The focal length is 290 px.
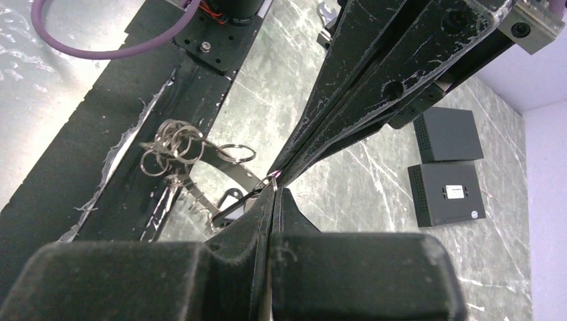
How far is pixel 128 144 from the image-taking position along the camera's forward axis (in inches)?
11.35

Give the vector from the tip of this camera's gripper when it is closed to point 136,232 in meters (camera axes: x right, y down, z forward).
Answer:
(-0.141, 0.052, 0.127)

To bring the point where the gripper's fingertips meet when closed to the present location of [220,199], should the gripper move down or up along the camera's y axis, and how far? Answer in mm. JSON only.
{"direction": "down", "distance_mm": 27}

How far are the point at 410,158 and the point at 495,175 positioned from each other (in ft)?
0.892

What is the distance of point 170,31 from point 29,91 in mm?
139

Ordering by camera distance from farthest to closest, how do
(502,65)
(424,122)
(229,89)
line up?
(502,65), (424,122), (229,89)

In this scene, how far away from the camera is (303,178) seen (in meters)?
0.382

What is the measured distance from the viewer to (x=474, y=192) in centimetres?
52.0

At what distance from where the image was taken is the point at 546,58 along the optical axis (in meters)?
0.628

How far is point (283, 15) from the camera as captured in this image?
0.433 metres

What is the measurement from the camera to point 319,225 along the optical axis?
0.378 metres

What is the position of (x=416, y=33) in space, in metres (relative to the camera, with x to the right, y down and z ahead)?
(0.047, -0.046, 0.105)

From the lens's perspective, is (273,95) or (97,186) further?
(273,95)

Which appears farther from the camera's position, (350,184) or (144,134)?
(350,184)

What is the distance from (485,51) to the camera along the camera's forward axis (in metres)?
0.123

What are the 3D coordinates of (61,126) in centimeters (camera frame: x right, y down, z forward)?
(-20.9, -3.0, 26.5)

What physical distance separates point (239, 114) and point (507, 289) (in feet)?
1.948

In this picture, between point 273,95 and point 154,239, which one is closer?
point 154,239

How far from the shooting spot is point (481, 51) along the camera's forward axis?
0.408 feet

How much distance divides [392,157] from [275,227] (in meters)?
0.420

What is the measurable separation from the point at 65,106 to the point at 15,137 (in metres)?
0.046

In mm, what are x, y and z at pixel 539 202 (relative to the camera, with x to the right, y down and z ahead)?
(567, 99, 649)

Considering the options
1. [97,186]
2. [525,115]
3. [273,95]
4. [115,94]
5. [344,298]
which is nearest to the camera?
[344,298]

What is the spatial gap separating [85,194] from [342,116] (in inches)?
9.88

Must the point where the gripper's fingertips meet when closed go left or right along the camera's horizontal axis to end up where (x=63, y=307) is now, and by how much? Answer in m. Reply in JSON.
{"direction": "left", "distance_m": 0.018}

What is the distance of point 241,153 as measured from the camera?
349mm

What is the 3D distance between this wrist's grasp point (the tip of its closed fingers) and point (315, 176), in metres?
0.247
